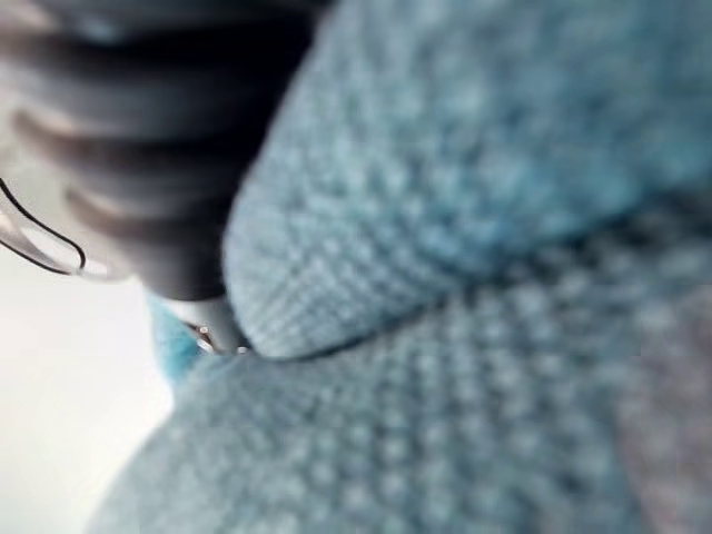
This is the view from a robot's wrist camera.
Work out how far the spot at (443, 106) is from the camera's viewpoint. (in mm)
Around 58 mm.
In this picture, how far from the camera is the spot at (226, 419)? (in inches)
About 2.9 in from the camera.
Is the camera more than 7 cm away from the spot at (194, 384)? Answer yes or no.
Yes
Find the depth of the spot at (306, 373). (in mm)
About 69 mm.
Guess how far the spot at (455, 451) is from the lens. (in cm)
I'd estimate 4.8 cm.
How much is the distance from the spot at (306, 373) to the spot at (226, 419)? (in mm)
That's roughly 22 mm.
